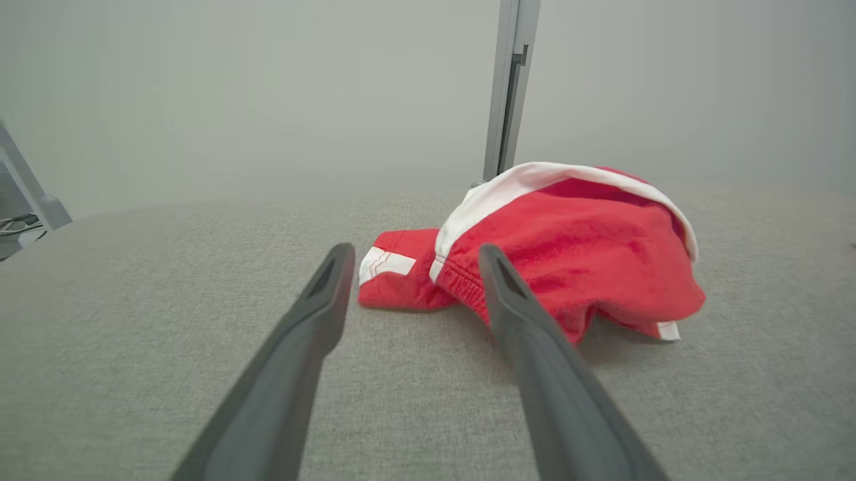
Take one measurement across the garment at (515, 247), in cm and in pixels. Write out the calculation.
True size ≈ 21.2 cm
Endpoints: (380, 235), (691, 264)
Apparent size = √((691 - 380)² + (264 - 235)²) = 312 px
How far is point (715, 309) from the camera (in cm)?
22.4
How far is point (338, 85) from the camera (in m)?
0.600
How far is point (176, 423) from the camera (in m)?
0.166
